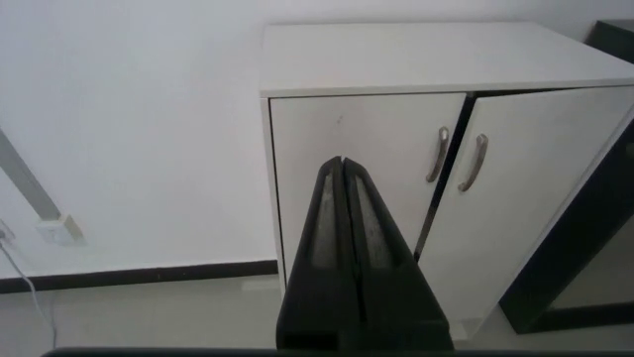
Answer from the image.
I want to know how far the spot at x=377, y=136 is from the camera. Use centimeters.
40.4
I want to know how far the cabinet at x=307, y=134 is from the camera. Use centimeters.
38.4
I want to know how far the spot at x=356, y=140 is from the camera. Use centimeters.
40.2
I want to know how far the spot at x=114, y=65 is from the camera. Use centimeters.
57.8
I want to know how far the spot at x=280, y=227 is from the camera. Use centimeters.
48.4
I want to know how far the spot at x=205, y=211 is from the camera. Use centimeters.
81.7
